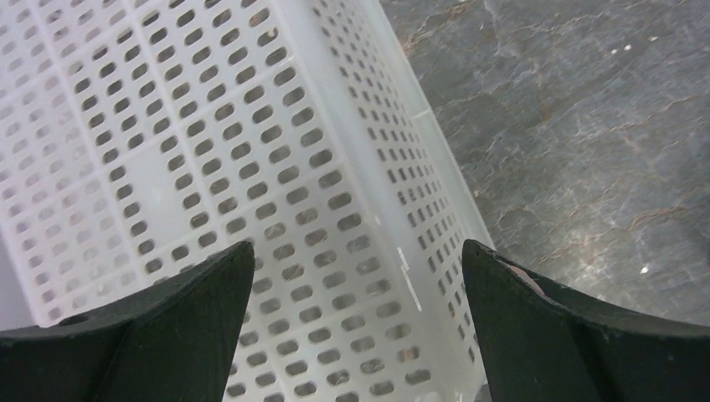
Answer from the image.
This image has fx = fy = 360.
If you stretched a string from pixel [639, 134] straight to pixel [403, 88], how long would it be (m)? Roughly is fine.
approximately 0.14 metres
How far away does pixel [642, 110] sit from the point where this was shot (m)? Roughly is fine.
approximately 0.21 metres
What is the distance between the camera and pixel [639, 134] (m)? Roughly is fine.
approximately 0.21 metres
